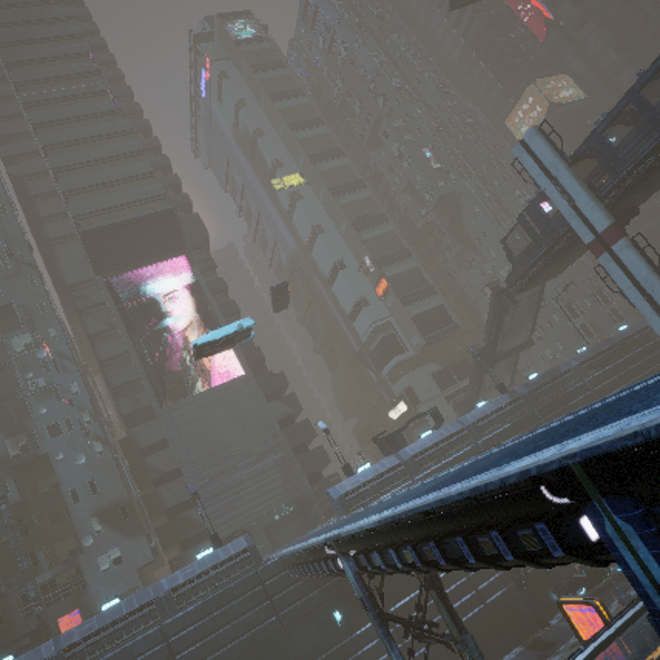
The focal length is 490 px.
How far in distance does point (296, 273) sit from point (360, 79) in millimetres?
32611

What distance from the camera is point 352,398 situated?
2966 inches

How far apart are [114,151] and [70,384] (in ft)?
78.9

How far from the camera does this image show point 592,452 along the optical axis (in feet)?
18.1

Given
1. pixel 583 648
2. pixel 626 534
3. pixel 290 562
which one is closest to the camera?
pixel 626 534

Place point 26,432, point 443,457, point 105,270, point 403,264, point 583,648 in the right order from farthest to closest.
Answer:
point 403,264 > point 105,270 > point 26,432 > point 443,457 > point 583,648

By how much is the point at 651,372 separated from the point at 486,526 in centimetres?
4121

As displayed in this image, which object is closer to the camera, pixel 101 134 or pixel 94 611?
pixel 94 611

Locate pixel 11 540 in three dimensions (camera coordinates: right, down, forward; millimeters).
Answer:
(-23652, 15658, 34940)

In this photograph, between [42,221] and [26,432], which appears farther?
[42,221]

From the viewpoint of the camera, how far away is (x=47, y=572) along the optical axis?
119 ft

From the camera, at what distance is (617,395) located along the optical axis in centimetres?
1000

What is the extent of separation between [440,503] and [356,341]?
58.8 metres

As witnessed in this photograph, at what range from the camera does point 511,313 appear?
139ft

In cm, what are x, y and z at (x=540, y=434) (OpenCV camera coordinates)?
(466, 233, 1097)

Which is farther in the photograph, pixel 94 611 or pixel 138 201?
pixel 138 201

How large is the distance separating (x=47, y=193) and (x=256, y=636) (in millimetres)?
49564

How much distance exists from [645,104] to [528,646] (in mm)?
31820

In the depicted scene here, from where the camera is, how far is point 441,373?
61.5 m

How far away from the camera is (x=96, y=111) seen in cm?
5243

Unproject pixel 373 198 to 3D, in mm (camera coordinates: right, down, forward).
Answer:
(5880, -17652, 68387)

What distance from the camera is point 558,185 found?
105ft

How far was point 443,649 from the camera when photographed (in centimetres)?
2913
